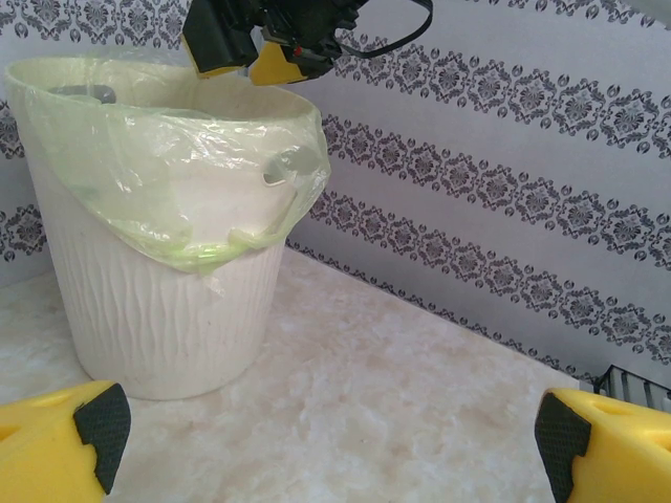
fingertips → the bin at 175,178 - 9.5 inches
